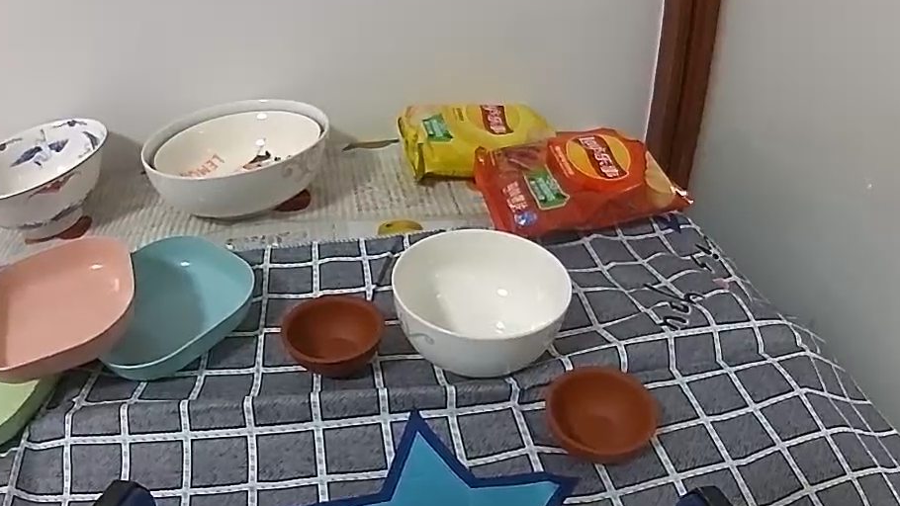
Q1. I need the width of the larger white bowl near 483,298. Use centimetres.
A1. To fit around the larger white bowl near 483,298, the fingers should spread 11.7 centimetres.

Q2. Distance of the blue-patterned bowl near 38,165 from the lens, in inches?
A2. The camera is separated from the blue-patterned bowl near 38,165 by 24.2 inches.

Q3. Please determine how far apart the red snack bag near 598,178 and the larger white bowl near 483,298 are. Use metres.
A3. The real-world distance between the red snack bag near 598,178 and the larger white bowl near 483,298 is approximately 0.185 metres.

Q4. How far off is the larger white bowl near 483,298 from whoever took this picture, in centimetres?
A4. Looking through the camera, the larger white bowl near 483,298 is about 44.9 centimetres away.

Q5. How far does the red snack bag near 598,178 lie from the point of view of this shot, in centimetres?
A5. Relative to the camera, the red snack bag near 598,178 sits at a depth of 53.4 centimetres.

